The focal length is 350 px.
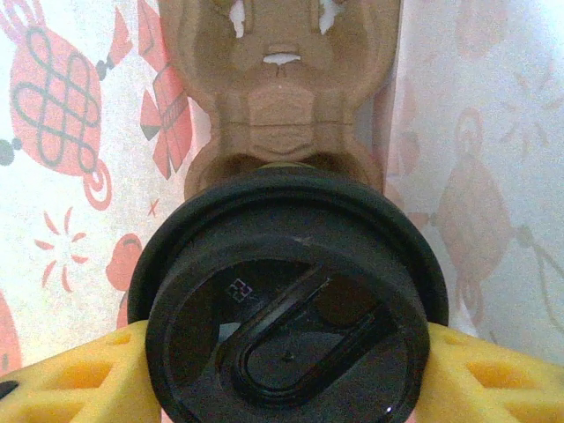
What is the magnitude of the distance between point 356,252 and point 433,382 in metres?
0.035

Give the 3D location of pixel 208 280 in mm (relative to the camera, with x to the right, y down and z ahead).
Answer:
(-16, 14, 76)

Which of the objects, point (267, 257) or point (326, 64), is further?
point (326, 64)

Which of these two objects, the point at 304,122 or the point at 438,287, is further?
the point at 304,122

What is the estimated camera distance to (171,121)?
6.73 inches

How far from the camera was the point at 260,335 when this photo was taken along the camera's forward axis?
8.0 centimetres

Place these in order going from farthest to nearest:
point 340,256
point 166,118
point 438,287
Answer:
point 166,118, point 438,287, point 340,256

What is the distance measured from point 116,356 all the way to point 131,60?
105 millimetres

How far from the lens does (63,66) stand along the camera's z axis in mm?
91

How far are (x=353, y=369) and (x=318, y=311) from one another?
0.056 feet

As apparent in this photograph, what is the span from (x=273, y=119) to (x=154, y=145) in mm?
58

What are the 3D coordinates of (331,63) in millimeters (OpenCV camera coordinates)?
(25, -78, 177)

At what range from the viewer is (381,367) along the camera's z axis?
8.0 cm

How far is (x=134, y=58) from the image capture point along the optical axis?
0.421ft

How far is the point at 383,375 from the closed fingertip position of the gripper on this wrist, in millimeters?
26

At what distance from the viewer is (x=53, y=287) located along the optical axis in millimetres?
91

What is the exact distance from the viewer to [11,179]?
7.7 cm

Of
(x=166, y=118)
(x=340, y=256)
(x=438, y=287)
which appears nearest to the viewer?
(x=340, y=256)

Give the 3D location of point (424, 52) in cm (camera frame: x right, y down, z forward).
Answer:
(5.4, -6.2, 13.1)

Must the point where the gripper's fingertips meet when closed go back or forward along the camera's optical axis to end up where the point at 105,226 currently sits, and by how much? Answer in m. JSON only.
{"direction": "forward", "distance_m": 0.024}

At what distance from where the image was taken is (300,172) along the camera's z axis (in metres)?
0.083

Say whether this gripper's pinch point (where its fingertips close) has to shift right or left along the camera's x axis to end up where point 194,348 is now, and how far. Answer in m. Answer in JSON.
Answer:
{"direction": "left", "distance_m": 0.022}

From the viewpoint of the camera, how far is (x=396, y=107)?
16.2 cm

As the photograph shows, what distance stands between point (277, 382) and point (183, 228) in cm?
4.4

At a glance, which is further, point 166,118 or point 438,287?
point 166,118

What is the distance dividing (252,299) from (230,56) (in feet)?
0.478

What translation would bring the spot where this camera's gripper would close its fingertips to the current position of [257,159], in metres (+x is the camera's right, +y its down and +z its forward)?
(-0.015, -0.064, 0.090)
